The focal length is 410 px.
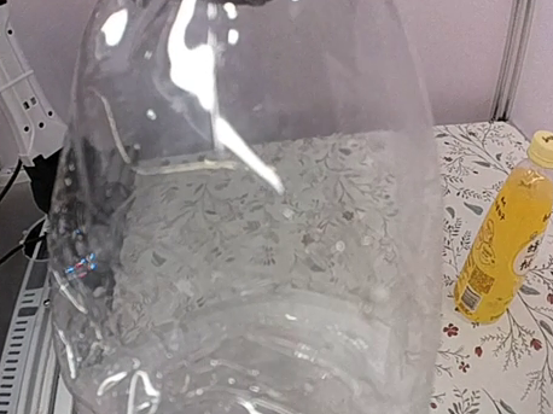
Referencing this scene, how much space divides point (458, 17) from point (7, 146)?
853mm

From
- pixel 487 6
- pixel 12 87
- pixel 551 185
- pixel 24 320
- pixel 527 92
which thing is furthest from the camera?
pixel 527 92

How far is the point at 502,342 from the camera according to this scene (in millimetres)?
388

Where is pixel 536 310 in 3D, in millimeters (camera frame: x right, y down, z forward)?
(309, 120, 410)

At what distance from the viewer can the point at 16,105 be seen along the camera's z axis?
14.95 inches

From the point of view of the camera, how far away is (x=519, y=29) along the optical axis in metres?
0.629

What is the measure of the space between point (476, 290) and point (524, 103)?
0.501 meters

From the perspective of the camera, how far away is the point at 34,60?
0.577 m

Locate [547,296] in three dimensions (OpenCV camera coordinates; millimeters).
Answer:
(334, 107, 423)

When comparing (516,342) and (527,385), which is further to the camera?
(516,342)

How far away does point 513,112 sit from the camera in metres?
0.728

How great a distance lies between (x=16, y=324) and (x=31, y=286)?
60 millimetres

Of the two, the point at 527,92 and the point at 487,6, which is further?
the point at 527,92

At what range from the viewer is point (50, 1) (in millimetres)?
518

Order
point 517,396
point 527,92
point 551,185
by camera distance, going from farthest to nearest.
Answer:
point 527,92, point 517,396, point 551,185

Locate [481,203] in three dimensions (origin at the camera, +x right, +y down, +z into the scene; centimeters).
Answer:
(29.8, -0.6, 54.9)

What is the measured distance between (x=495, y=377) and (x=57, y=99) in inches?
29.88

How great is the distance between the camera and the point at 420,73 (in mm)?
698

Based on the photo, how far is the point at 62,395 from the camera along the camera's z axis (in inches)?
14.22

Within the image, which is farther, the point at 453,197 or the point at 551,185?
the point at 453,197

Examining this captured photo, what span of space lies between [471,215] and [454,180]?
0.249 ft

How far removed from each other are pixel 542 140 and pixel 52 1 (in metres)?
0.664

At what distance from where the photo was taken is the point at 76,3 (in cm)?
53.1
